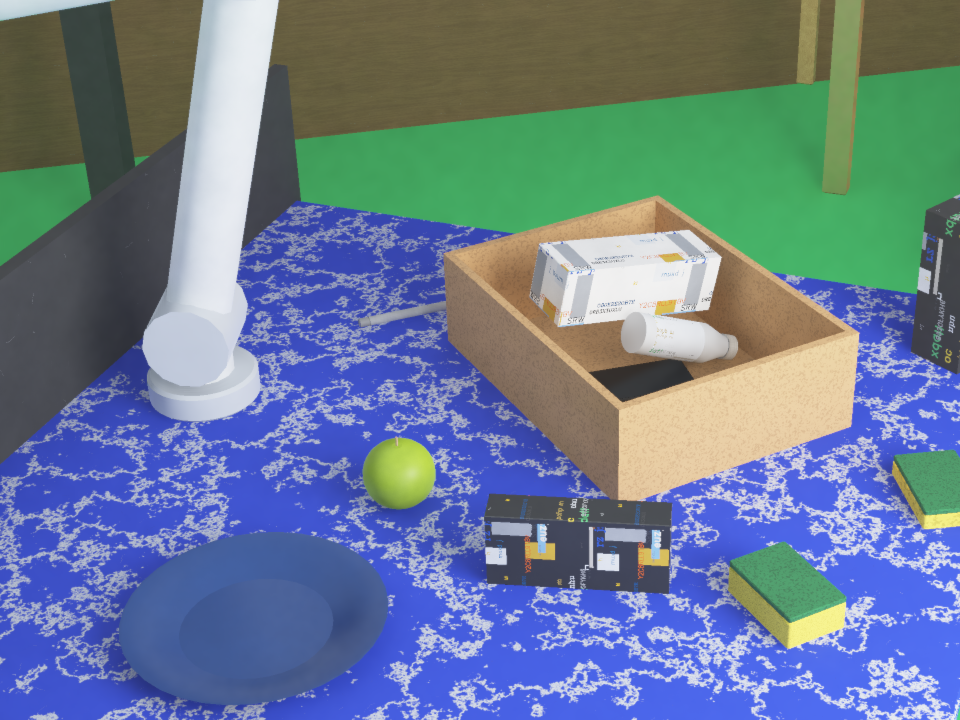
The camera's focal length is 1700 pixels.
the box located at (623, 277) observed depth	191cm
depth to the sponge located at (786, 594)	158cm
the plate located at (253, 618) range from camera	163cm
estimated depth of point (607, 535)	162cm
